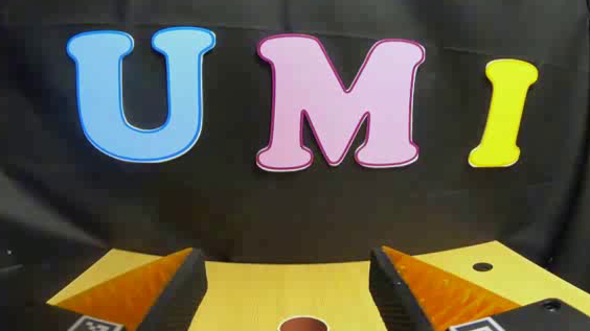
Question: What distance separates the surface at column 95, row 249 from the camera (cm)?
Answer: It's 69.8cm away.

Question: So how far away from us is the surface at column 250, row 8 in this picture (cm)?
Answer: 57.4cm, roughly.

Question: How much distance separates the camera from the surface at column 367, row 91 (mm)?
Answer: Depth: 649mm.

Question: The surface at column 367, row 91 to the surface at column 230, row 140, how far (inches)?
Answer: I'd say 11.7in.

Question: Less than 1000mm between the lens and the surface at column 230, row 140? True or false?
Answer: true

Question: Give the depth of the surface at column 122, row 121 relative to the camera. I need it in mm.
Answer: Estimated at 605mm.

